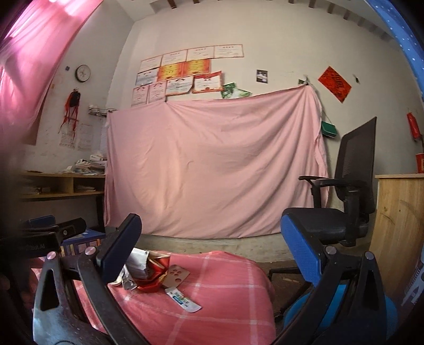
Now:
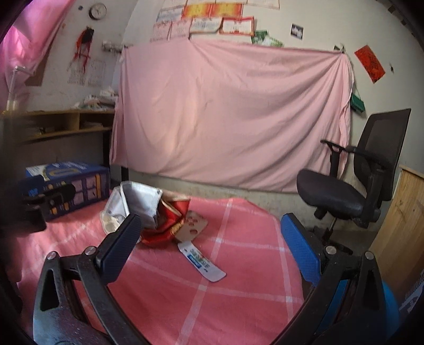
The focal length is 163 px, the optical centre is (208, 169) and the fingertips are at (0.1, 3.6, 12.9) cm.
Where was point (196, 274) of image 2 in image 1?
[178, 308]
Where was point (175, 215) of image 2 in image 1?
[160, 268]
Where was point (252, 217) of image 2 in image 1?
[226, 264]
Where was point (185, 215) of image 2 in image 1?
[168, 268]
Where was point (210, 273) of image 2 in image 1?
[189, 307]
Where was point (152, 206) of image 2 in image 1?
[142, 263]
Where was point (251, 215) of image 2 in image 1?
[226, 263]
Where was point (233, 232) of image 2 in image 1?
[210, 278]
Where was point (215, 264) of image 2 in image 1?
[193, 301]
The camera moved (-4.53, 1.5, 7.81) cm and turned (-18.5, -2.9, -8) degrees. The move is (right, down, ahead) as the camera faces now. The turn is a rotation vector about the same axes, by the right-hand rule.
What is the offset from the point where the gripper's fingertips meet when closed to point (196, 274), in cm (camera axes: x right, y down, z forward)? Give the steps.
In image 1: (178, 308)
Lens distortion: too large to triangulate
Estimated depth: about 16.3 cm
Right of the camera: about -1.5 cm
Down from the camera: about 12.2 cm
Offset = (right, down, depth) - fingertips = (-1.5, 12.2, 16.3) - (0.1, 3.6, 12.9) = (-1.6, 8.6, 3.4) cm
Would the fingertips close on that exact spot? no
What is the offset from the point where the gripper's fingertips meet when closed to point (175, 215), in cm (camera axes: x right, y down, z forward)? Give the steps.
In image 1: (160, 268)
Lens distortion: too large to triangulate
Estimated depth: about 21.1 cm
Right of the camera: about -4.6 cm
Down from the camera: about 6.1 cm
Offset = (right, down, depth) - fingertips = (-4.6, 6.1, 21.1) - (0.1, 3.6, 12.9) = (-4.7, 2.5, 8.2) cm
Would the fingertips close on that exact spot? no
